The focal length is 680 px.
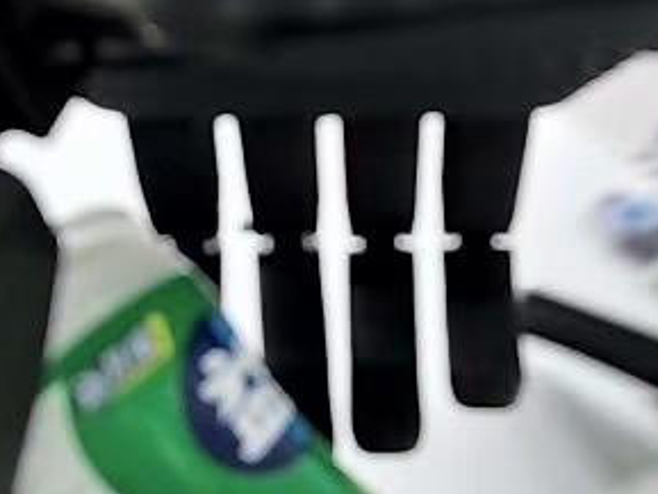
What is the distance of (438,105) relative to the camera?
77 millimetres

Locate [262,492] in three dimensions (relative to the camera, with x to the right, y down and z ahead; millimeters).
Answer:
(-9, 32, 89)

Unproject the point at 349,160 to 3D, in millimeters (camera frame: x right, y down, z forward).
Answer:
(3, -14, 114)

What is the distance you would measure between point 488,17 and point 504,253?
0.075m

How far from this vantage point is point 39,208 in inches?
2.84

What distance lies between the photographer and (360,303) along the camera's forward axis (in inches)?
5.23

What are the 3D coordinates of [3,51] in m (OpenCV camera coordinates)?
(-0.029, -0.017, 0.064)

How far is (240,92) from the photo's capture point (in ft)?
0.242

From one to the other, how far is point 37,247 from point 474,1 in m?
0.048

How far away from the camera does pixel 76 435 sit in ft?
0.274

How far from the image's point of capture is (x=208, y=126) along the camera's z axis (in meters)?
0.108

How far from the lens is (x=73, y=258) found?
88 millimetres

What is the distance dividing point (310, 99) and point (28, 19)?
28 mm

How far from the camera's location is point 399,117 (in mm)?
91

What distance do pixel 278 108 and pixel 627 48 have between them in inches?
1.46

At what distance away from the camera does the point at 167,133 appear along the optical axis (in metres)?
0.108

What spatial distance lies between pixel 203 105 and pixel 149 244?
23mm
